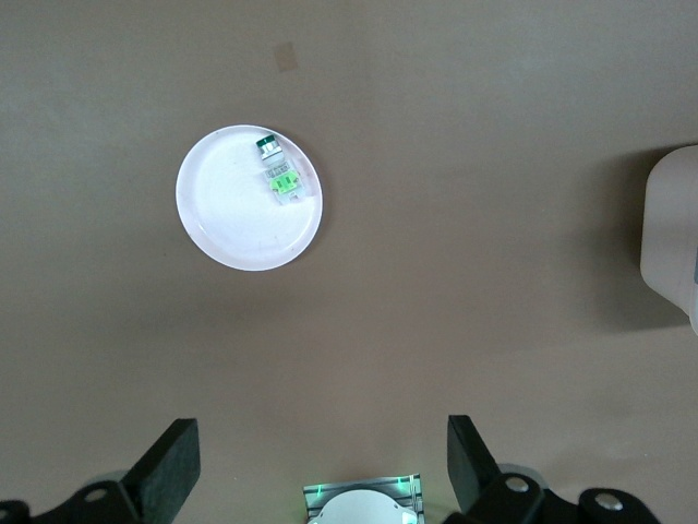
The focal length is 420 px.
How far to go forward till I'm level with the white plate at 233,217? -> Roughly 40.2 cm
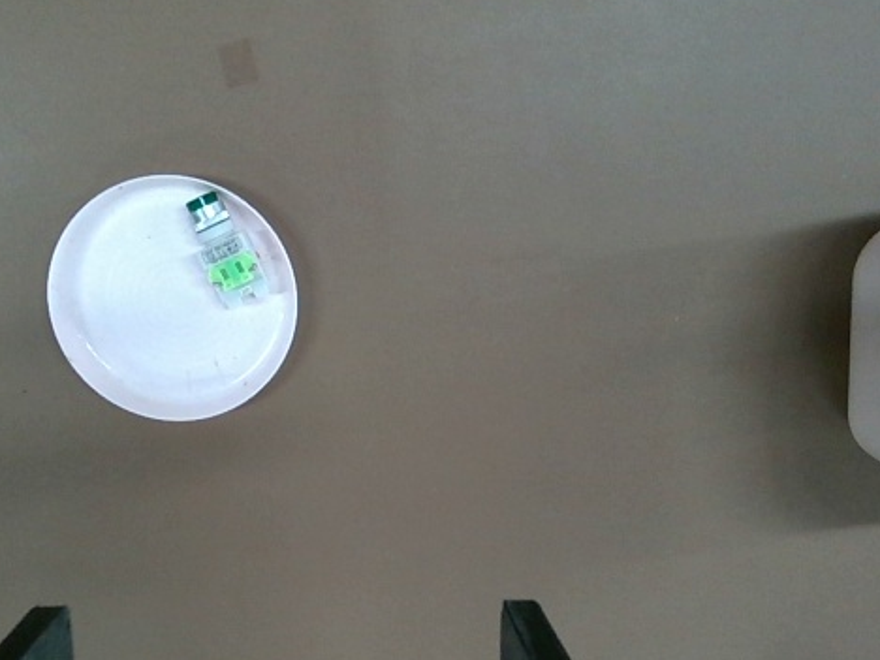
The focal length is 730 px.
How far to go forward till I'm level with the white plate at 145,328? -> Roughly 40.1 cm
